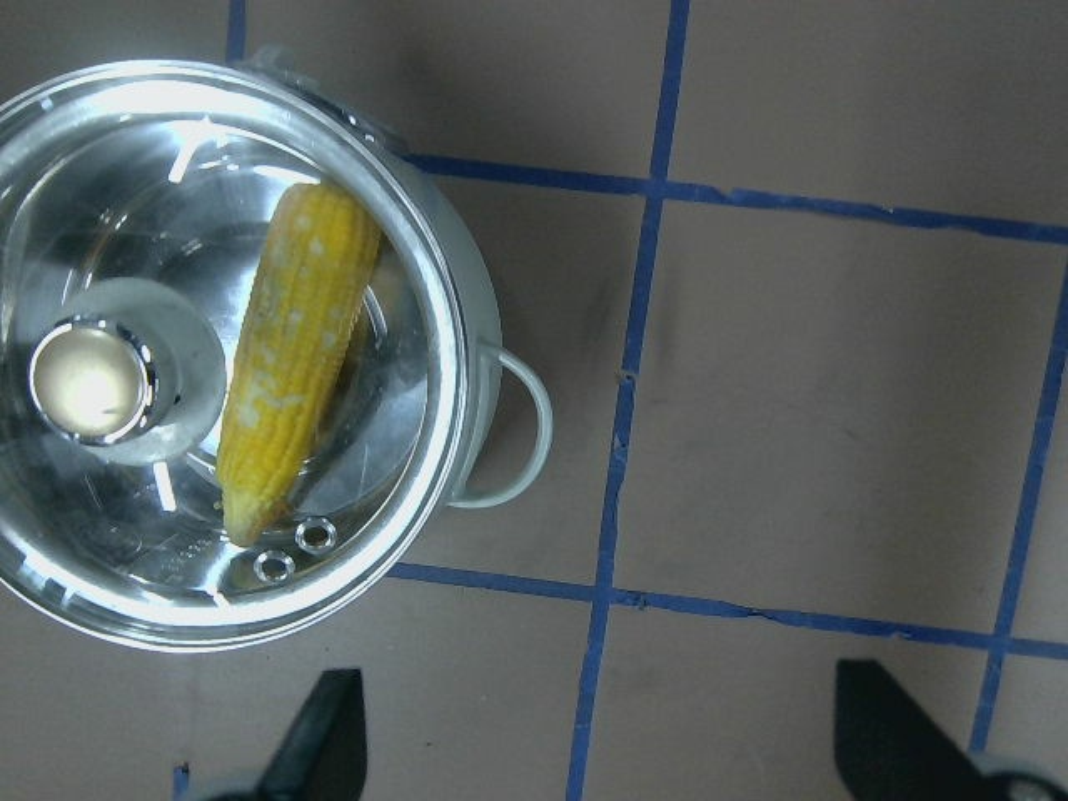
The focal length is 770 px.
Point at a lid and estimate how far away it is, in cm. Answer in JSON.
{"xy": [151, 171], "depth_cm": 35.9}
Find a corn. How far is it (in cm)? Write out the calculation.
Position in the image: (321, 249)
Edge pixels: (238, 350), (335, 381)
Apparent span = sqrt((335 - 238)^2 + (381 - 350)^2) = 102 px
Actual span: about 4.6 cm
Distance = focal length * actual span / apparent span = 770 * 4.6 / 102 = 34.7 cm
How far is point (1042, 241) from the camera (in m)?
0.425
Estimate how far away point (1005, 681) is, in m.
0.457
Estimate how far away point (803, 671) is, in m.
0.461
